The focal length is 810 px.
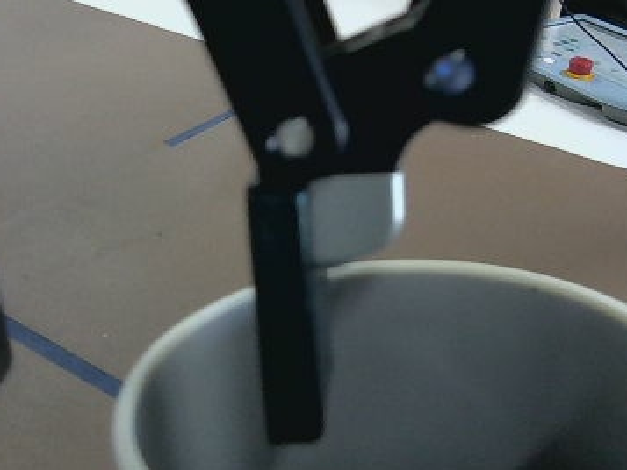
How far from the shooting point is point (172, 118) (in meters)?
0.65

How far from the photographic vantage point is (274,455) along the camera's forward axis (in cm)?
15.2

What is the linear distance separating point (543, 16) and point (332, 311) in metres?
0.08

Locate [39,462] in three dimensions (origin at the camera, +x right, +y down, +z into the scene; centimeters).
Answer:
(-11.5, 9.6, 35.0)

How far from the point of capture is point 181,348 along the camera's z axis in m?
0.13

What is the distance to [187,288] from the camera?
0.46m

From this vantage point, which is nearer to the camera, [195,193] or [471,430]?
[471,430]

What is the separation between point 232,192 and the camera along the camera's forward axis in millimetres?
555

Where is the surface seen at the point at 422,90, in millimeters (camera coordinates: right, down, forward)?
(13, -17, 94)

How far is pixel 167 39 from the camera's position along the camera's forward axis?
80.3cm

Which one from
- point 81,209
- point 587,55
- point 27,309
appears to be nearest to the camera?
point 27,309

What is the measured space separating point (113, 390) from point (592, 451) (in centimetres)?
28.8

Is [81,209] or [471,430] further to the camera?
[81,209]

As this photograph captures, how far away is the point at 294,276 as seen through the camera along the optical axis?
4.11 inches

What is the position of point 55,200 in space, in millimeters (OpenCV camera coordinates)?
(-168, -22, 529)

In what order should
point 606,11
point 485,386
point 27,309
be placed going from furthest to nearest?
1. point 606,11
2. point 27,309
3. point 485,386

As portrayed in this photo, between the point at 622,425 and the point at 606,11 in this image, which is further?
the point at 606,11

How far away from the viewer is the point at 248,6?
89 mm

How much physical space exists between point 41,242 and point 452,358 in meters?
0.38

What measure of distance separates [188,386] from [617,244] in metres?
0.46

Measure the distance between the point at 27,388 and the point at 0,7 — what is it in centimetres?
59.1

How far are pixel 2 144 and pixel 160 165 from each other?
0.389ft

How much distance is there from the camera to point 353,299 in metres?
0.15
